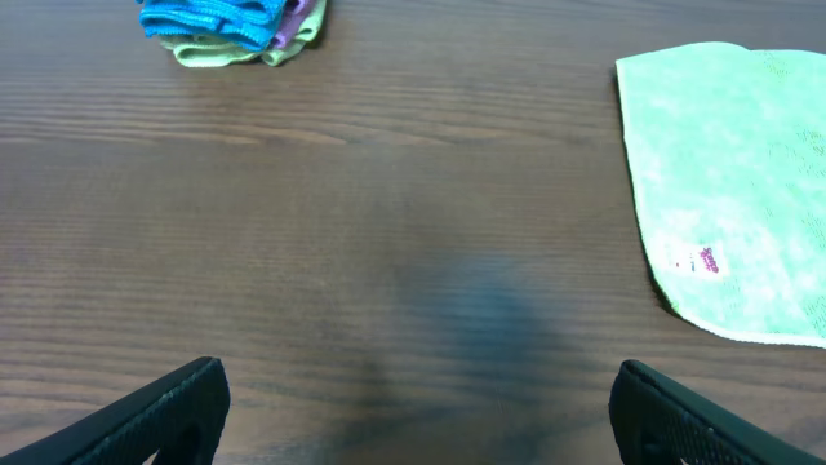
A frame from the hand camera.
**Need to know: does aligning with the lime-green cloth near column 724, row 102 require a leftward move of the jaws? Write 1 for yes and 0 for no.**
0

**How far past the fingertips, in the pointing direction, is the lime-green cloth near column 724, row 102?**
About 11.1 inches.

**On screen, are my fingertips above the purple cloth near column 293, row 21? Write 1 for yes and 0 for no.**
0.

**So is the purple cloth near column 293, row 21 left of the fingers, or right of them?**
Left.

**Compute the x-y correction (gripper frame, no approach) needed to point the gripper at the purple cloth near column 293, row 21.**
4.1 inches left, 3.1 inches up.

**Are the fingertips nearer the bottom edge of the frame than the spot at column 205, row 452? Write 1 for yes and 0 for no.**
0.

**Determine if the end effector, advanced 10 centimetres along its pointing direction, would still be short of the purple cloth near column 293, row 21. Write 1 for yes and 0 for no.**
1

